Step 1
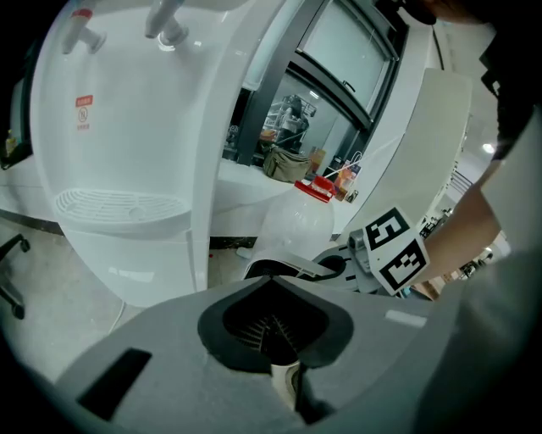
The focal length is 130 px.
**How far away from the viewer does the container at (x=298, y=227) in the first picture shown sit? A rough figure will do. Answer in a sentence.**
By my estimate, the container at (x=298, y=227) in the first picture shown is 16 in from the camera.

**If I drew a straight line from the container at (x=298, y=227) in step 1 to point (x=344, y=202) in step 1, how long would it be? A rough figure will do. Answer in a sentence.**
The vector from the container at (x=298, y=227) in step 1 to point (x=344, y=202) in step 1 has a length of 27 in.

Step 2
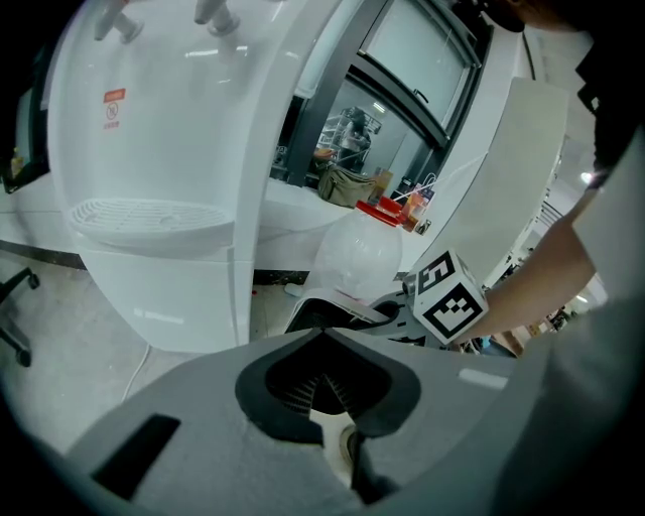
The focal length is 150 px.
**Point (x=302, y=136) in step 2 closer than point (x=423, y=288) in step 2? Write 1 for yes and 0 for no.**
0

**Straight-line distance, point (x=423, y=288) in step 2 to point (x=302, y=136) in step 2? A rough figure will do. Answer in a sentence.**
The distance of point (x=423, y=288) in step 2 from point (x=302, y=136) in step 2 is about 27 in.

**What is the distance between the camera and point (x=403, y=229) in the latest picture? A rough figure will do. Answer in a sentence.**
Point (x=403, y=229) in the latest picture lies at roughly 33 in from the camera.

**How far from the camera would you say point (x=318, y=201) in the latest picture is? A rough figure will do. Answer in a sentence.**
By my estimate, point (x=318, y=201) in the latest picture is 24 in from the camera.

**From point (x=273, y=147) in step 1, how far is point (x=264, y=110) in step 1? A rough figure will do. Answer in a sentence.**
The distance separating point (x=273, y=147) in step 1 and point (x=264, y=110) in step 1 is roughly 8 in.

